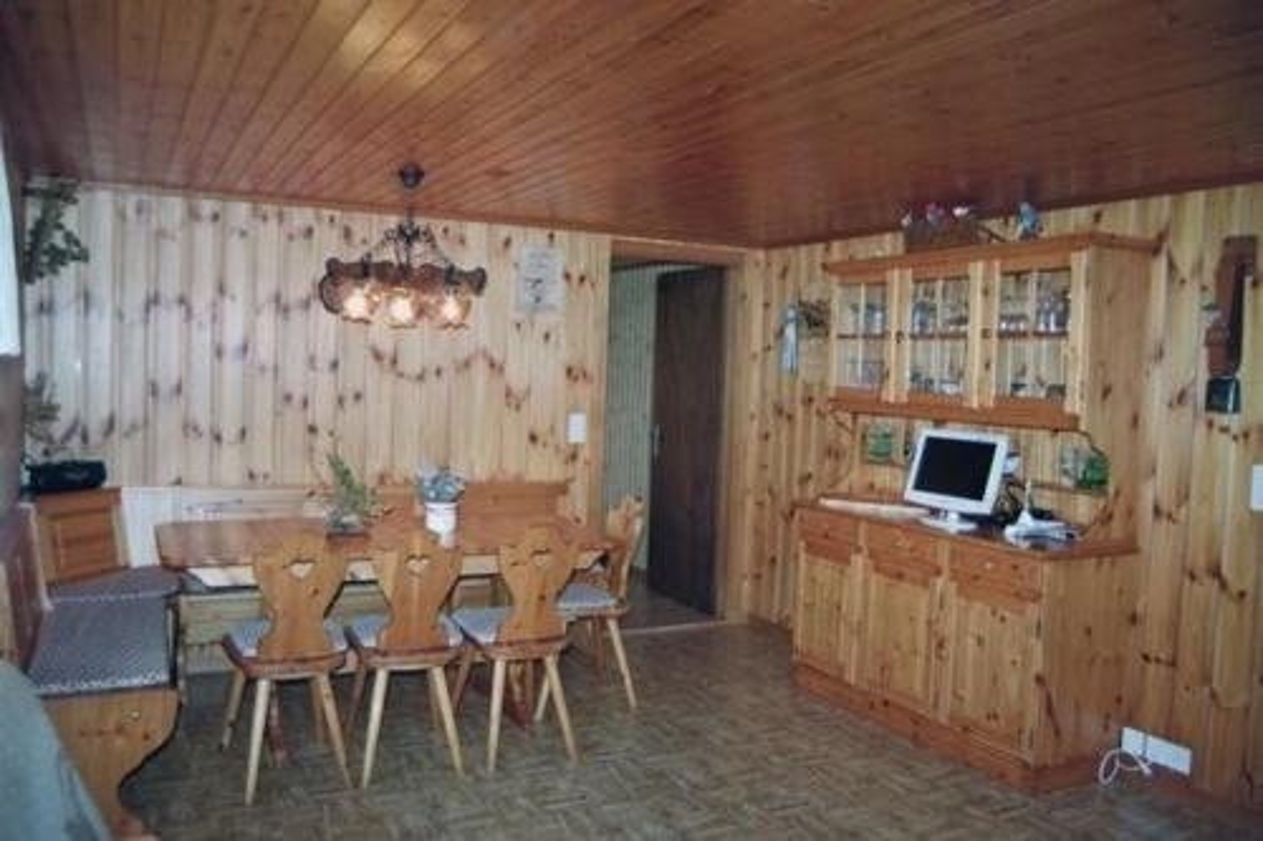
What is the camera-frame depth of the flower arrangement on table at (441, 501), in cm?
445.7
